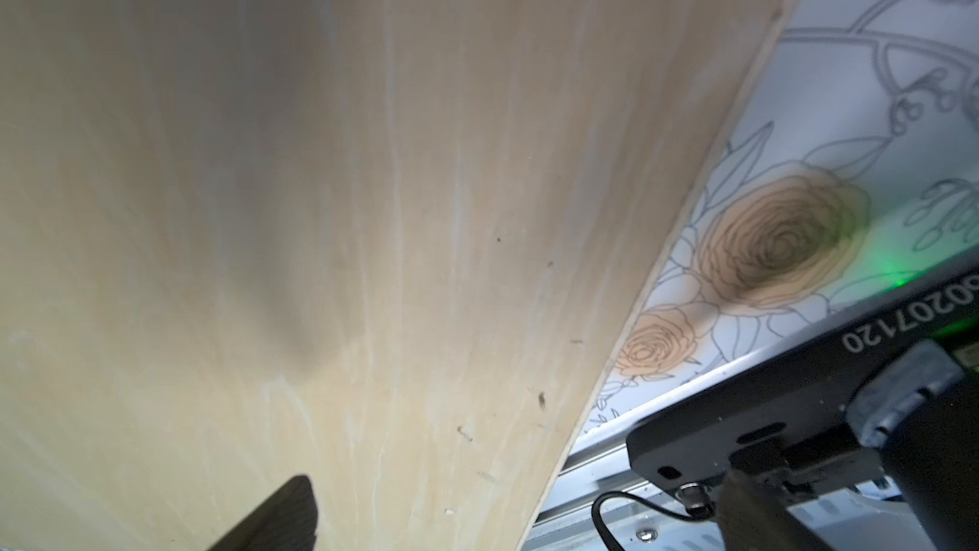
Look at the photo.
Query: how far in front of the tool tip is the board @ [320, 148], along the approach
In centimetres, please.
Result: 1.7
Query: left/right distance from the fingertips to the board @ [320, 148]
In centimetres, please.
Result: 3.8 left
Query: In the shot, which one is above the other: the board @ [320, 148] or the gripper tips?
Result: the board @ [320, 148]
